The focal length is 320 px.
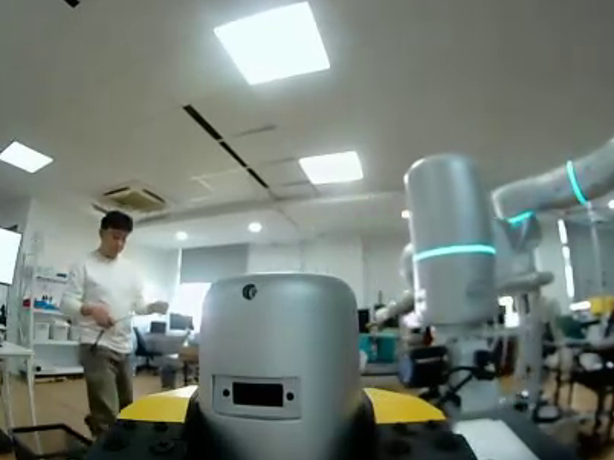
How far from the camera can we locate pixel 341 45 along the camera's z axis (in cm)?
187.6

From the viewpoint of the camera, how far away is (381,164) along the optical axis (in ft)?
11.35

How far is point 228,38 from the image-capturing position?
1.69 metres

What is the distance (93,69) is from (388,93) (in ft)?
7.33

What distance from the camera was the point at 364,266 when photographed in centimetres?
533.8

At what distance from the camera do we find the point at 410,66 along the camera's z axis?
203.3 centimetres

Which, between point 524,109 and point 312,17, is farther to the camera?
point 524,109

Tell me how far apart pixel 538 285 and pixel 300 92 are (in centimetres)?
214.4

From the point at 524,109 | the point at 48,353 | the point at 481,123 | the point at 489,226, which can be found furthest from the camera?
the point at 48,353

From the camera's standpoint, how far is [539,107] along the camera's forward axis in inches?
86.74

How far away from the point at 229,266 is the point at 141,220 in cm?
184.7

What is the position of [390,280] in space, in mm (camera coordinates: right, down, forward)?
(1381, 819, 5189)

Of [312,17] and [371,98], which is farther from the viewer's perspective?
[371,98]

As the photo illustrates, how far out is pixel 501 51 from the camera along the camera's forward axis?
1734 millimetres

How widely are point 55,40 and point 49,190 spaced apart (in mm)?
2873

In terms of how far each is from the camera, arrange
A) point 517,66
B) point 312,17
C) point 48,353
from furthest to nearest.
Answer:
point 48,353
point 517,66
point 312,17

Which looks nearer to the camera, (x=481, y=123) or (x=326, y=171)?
(x=481, y=123)

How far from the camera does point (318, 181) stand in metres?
3.75

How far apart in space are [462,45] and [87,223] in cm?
556.3

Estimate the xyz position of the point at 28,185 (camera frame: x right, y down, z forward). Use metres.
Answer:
(-3.773, -0.699, 3.179)

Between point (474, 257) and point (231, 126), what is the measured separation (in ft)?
8.88

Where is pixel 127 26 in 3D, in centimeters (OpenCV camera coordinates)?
(-108.1, -130.0, 149.6)

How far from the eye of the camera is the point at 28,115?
1970mm
